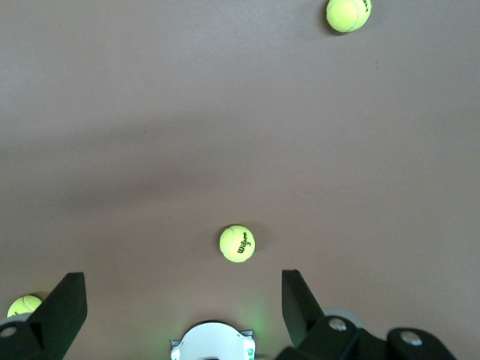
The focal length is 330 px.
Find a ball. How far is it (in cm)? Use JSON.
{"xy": [348, 7], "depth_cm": 51.0}
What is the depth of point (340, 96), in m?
0.601
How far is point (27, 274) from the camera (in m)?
0.698
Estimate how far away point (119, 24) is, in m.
0.567
